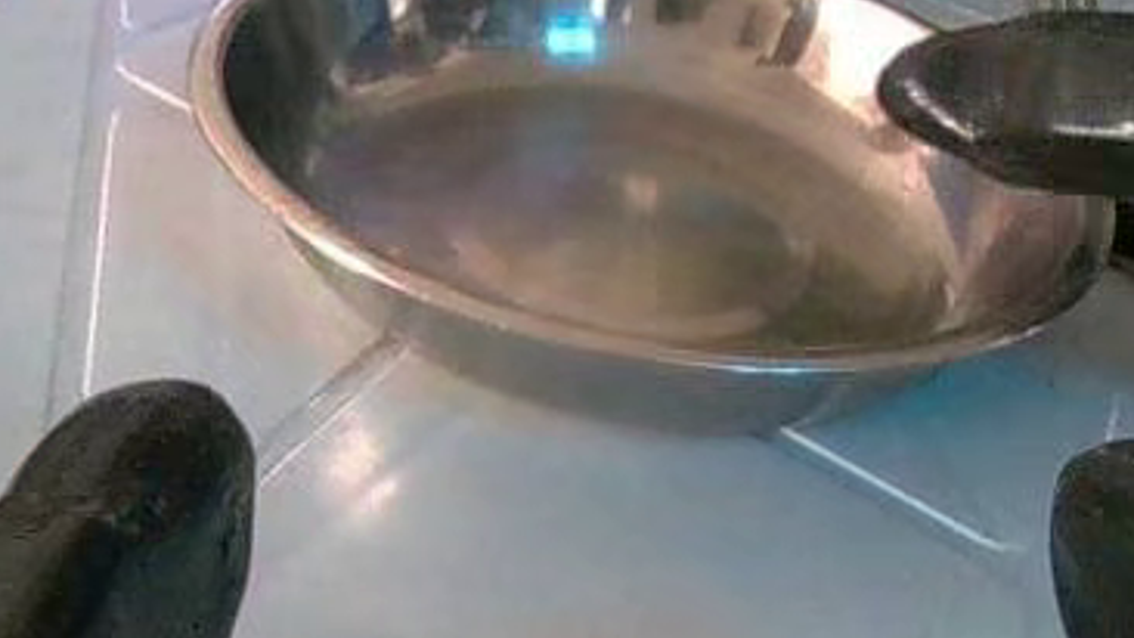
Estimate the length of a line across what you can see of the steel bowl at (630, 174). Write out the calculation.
True size ≈ 14.3 cm
Opposite edges: (192, 75), (1093, 279)
Apparent size = sqrt((1093 - 192)^2 + (279 - 75)^2) = 924 px
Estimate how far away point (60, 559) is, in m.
0.070
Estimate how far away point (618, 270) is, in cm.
22.9
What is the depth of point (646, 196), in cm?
24.8
